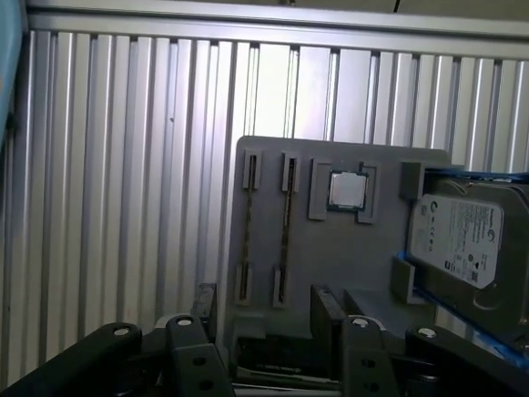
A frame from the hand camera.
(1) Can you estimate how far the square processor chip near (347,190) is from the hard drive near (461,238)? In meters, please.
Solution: 0.101 m
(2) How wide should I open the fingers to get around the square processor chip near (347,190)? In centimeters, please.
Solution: 3.3 cm
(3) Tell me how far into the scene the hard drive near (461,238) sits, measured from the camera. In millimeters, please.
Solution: 265 mm
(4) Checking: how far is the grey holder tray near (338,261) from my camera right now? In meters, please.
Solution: 0.351 m
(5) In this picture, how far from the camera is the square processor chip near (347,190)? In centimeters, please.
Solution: 33.6 cm
